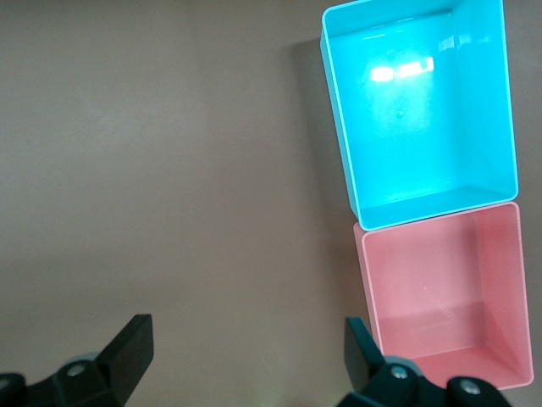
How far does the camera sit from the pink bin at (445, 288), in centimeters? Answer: approximately 62.5 cm
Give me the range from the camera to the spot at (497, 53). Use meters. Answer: approximately 0.467 m
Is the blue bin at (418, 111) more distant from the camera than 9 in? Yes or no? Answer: yes
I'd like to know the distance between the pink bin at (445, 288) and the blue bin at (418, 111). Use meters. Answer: approximately 0.337 m
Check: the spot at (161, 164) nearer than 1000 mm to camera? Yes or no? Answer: yes
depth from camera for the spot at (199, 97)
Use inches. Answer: approximately 22.1 in
